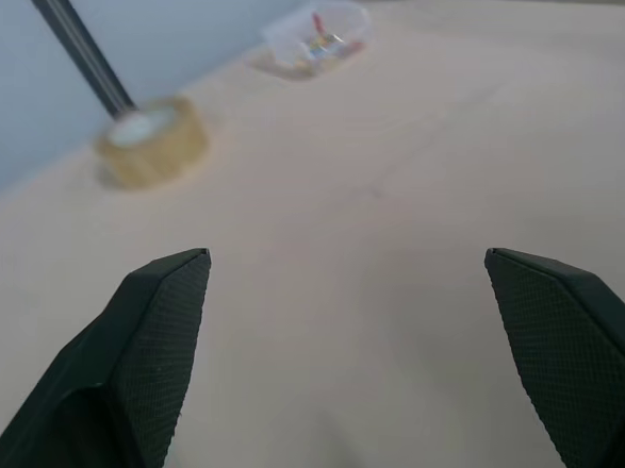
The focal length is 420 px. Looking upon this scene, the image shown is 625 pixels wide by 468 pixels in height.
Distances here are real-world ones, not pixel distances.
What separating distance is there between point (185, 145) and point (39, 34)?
1.821ft

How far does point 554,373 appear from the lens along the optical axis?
75 millimetres

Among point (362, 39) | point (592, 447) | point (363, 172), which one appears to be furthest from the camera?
point (362, 39)

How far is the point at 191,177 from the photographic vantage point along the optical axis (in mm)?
435

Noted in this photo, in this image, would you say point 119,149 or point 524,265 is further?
point 119,149

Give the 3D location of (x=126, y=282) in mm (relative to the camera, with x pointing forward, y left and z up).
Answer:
(74, 33, -9)

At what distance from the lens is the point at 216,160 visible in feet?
1.456

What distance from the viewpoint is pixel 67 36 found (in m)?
0.786

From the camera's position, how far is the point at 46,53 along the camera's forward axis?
30.61 inches

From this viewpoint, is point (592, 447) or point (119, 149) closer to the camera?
point (592, 447)

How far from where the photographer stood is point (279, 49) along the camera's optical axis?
23.01 inches

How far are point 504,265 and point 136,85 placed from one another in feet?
3.088

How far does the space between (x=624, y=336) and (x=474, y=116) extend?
0.331 m

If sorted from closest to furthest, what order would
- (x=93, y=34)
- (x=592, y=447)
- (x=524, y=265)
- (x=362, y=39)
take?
1. (x=592, y=447)
2. (x=524, y=265)
3. (x=362, y=39)
4. (x=93, y=34)

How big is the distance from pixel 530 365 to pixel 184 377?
0.224 ft

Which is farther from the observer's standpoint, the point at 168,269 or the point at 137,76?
the point at 137,76

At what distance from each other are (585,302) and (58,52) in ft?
3.150

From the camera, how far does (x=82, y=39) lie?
80.0 centimetres

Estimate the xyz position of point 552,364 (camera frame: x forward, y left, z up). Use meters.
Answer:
(0.075, -0.043, -0.024)

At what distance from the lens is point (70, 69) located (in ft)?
2.639

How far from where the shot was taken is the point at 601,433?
63 millimetres

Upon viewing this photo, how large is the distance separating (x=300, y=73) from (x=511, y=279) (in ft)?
1.640

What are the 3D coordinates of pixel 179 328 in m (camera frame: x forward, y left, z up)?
(0.078, 0.025, -0.018)
